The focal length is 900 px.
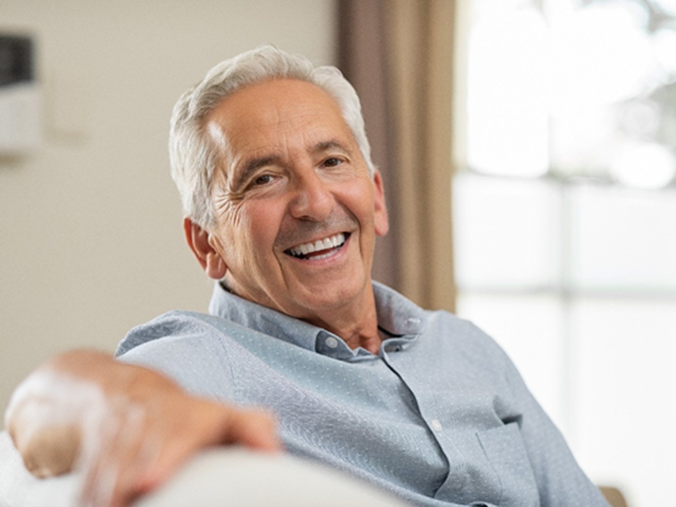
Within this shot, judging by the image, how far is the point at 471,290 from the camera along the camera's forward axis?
12.5 feet

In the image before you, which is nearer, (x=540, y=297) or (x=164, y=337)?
(x=164, y=337)

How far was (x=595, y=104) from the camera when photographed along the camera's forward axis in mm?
4112

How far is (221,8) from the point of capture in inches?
125

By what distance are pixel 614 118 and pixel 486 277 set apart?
1037mm

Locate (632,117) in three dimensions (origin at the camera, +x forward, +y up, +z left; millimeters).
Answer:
(4198, 638, -1379)

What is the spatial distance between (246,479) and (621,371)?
3792 millimetres

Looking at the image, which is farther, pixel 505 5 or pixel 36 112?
pixel 505 5

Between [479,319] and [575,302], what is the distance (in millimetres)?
498

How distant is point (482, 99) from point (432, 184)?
2.01ft

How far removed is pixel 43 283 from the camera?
2839 millimetres

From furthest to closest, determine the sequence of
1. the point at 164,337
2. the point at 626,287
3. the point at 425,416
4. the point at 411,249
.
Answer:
the point at 626,287, the point at 411,249, the point at 425,416, the point at 164,337

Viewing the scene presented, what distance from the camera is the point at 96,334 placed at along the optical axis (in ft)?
9.58

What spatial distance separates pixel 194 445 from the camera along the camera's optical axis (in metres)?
0.58

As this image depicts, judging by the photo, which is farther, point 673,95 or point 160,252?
point 673,95

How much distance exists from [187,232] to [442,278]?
1859 mm

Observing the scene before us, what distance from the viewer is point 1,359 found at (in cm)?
276

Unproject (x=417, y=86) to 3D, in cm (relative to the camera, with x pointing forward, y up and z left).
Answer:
(348, 65, -31)

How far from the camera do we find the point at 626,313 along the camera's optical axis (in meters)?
4.10

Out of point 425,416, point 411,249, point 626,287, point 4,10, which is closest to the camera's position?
point 425,416

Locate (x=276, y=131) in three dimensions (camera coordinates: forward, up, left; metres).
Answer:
(1.59, 0.22, 0.11)

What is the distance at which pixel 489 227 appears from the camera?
382 centimetres

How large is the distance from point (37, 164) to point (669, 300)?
2893 millimetres
